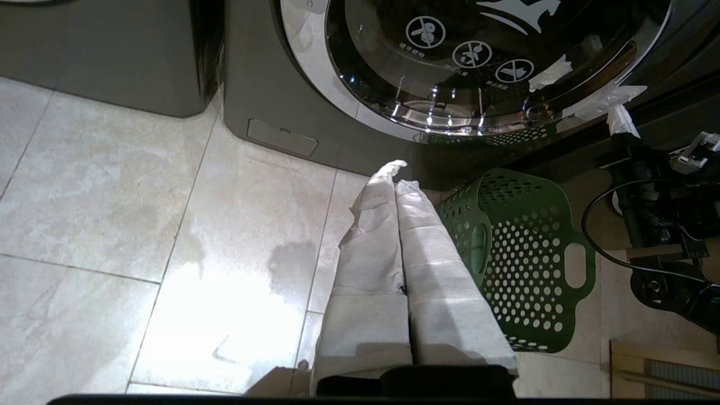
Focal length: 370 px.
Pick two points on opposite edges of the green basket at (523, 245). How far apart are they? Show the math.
Actual size ≈ 40.2 cm
Opposite edges: (485, 175), (572, 335)
Size in pixels = sqrt((572 - 485)^2 + (335 - 175)^2) = 182 px
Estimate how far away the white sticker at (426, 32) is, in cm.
50.9
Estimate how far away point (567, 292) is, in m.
0.823
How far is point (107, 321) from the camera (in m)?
0.775
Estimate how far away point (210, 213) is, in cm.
89.6
